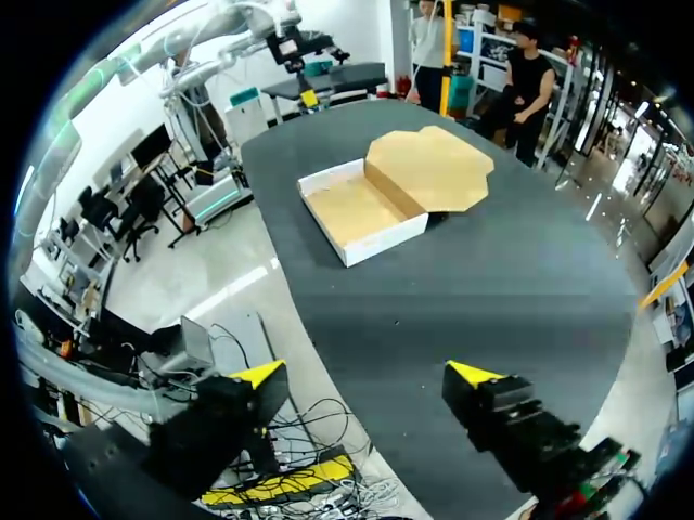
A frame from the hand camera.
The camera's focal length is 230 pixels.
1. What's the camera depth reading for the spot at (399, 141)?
Estimated at 40.1 centimeters.
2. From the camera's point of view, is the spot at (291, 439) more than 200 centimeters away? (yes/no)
no
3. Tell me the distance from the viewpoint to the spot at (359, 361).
26.4 centimeters.
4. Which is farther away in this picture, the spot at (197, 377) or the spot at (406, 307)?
Looks like the spot at (197, 377).
